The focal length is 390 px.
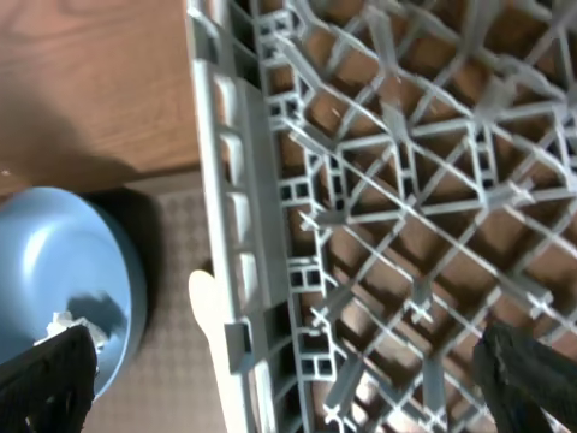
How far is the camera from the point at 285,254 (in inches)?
11.81

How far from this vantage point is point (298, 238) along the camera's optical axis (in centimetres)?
31.1

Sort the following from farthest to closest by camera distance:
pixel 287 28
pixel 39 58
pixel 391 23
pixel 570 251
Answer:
pixel 39 58 > pixel 287 28 > pixel 391 23 > pixel 570 251

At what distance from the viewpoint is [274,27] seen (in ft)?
1.013

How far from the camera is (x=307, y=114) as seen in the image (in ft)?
1.009

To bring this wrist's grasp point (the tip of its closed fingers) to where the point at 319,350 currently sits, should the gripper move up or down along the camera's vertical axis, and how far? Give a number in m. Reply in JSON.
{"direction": "down", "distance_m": 0.067}

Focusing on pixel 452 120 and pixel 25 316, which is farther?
pixel 25 316

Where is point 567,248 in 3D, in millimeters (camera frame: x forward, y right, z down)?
(239, 170, 19)

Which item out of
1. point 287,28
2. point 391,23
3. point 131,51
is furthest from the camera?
point 131,51

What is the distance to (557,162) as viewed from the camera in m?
0.240

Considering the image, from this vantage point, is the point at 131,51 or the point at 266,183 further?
the point at 131,51

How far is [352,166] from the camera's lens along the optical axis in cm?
28.5

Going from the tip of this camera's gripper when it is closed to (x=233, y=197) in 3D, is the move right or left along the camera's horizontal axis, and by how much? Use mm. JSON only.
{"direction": "left", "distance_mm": 33}

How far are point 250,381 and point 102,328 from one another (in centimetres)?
20.3

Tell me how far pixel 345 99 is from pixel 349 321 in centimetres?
16.6

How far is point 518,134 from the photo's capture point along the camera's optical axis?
25.8 cm

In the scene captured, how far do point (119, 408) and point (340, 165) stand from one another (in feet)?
1.029

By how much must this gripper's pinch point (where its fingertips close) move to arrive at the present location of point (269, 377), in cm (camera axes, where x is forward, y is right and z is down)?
(16.0, -1.0, 7.1)

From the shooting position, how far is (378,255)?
10.80 inches

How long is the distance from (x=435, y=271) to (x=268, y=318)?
0.120 m

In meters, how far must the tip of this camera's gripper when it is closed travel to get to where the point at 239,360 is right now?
0.148

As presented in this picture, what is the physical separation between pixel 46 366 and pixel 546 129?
0.947ft

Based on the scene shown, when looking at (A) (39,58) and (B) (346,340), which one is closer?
(B) (346,340)

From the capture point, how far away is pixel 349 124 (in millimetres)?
289

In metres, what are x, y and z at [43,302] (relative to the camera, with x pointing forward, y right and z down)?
(0.401, -0.257, 0.090)

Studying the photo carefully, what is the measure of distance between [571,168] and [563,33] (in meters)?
0.084

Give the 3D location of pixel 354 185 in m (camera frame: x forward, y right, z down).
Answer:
(0.291, 0.049, -0.023)
